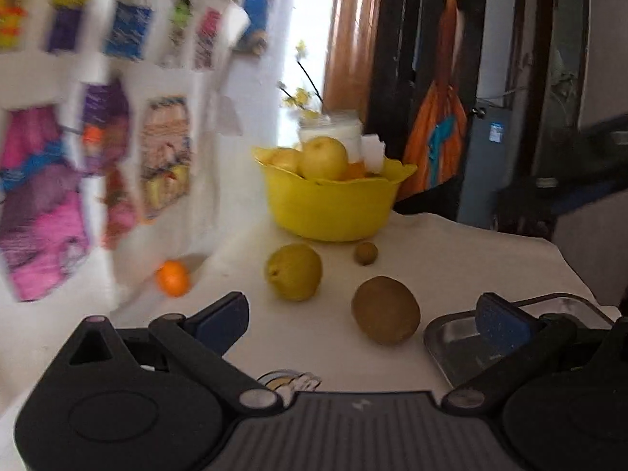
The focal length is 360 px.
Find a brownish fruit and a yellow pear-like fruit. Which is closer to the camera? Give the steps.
Brownish fruit: at (384, 308), depth ≈ 27.5 cm
Yellow pear-like fruit: at (325, 156), depth ≈ 36.9 cm
Depths: 27.5 < 36.9
Closer to the camera: brownish fruit
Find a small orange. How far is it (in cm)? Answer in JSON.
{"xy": [173, 278], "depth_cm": 28.1}
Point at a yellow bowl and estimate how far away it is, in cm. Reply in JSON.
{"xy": [323, 211], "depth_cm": 40.9}
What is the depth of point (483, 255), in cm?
47.7
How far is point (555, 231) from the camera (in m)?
1.548
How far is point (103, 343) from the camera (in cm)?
6.7
